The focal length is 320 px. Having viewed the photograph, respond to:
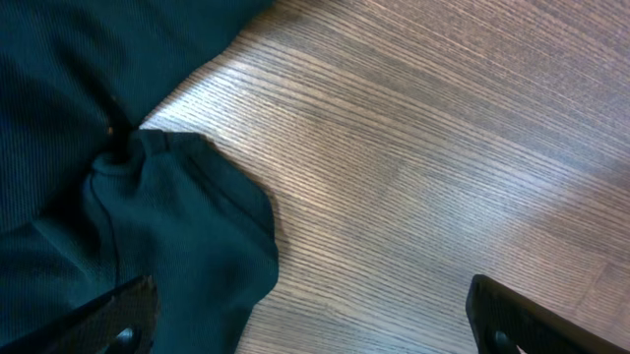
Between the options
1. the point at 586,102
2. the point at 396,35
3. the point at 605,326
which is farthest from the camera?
the point at 605,326

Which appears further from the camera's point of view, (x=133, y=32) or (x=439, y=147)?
(x=439, y=147)

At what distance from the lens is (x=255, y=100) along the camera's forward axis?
6.21 inches

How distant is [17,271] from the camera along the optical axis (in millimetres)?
136

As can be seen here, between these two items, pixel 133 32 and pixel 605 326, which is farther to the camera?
pixel 605 326

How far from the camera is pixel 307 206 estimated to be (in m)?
0.173

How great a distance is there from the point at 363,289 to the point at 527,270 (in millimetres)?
107

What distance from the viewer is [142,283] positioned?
0.088m

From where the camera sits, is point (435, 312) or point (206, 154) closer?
point (206, 154)

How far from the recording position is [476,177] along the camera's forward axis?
183 mm

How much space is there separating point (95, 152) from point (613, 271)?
0.310 metres

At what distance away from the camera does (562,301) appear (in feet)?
0.691

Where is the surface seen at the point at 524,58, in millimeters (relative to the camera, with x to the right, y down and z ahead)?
(113, -65, 173)

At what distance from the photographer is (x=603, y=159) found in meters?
0.193

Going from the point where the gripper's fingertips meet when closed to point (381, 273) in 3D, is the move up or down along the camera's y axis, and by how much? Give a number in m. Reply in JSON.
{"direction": "down", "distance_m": 0.022}

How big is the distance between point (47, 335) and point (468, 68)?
0.633 ft

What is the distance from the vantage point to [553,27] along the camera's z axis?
171mm

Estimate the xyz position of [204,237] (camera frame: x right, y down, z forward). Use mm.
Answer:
(-52, 27, 146)

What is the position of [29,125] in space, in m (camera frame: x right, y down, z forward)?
(-0.110, -0.020, 0.121)

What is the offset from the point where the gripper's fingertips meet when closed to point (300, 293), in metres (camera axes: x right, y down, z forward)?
(-0.008, 0.032, 0.088)

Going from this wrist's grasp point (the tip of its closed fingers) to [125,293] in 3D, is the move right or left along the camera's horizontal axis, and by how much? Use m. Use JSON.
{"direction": "left", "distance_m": 0.047}

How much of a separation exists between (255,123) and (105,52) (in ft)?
0.225

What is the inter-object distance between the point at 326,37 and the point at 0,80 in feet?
0.439

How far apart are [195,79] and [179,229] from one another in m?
0.071

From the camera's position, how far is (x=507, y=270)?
199mm

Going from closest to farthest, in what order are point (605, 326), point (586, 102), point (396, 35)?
point (396, 35) < point (586, 102) < point (605, 326)

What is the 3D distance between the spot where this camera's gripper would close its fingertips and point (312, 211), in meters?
0.080
